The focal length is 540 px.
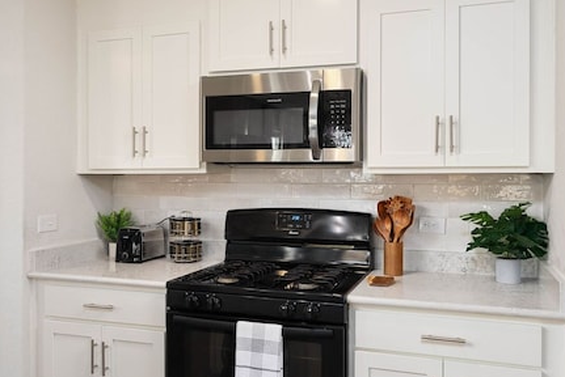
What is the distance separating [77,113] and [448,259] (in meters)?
2.08

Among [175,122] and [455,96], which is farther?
[175,122]

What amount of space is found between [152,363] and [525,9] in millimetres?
2196

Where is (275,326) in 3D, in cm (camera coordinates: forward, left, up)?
(215, 2, -55)

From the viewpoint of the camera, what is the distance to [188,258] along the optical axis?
2.88 meters

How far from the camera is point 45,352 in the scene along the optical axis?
2.66 metres

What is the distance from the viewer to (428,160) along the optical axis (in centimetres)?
233

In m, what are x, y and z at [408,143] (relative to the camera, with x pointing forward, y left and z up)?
(2.36, -0.55, 0.20)

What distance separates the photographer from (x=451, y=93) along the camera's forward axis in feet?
7.54

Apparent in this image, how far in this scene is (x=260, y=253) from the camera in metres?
2.84

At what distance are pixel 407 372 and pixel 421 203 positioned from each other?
88 centimetres

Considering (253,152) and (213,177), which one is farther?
(213,177)

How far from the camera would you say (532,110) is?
220cm

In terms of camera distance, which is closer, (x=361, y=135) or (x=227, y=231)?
(x=361, y=135)

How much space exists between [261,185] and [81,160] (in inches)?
38.5

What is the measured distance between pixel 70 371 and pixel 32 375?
20cm

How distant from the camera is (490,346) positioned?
196cm

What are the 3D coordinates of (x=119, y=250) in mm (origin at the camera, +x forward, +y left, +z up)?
(2895, 861, -329)

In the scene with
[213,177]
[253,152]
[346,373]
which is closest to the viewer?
[346,373]

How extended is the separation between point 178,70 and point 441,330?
1.75 metres

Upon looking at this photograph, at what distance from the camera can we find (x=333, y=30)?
2.46 meters

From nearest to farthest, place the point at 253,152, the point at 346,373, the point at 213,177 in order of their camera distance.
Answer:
the point at 346,373 < the point at 253,152 < the point at 213,177

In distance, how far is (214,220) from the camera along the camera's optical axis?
3052 mm
